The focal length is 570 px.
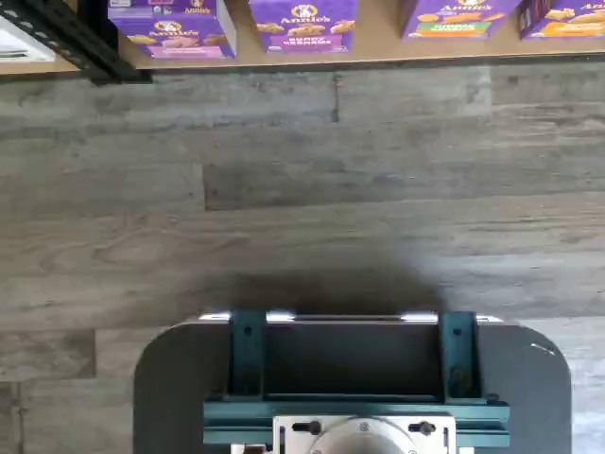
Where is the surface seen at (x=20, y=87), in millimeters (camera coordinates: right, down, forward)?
(-507, -262, 1003)

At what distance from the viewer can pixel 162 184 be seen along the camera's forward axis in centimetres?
99.3

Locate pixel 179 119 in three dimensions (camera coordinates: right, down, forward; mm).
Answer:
(-229, -205, 994)

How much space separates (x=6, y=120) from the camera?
100.2 centimetres

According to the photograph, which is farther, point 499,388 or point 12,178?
point 12,178

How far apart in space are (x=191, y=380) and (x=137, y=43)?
487 mm

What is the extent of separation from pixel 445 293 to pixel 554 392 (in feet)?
1.132

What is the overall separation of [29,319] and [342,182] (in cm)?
59.0

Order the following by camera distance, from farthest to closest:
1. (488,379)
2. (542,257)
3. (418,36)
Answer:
(542,257) > (418,36) > (488,379)

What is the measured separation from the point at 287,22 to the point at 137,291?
0.516 m

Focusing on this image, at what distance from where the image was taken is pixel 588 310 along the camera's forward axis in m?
0.969

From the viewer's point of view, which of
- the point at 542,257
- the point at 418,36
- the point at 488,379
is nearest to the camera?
the point at 488,379

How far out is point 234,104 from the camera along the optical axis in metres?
0.991

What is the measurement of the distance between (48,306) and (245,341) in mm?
522

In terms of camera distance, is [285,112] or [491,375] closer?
[491,375]

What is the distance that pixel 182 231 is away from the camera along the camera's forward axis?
3.251 feet

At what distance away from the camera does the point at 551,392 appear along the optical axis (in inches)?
25.28

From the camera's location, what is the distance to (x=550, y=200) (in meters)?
0.975

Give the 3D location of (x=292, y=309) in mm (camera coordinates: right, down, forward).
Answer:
(-31, 125, 982)

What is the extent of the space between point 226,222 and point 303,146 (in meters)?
0.189

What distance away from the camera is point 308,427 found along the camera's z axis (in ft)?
1.802

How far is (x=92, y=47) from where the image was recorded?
32.13 inches

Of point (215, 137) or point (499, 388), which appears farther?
point (215, 137)
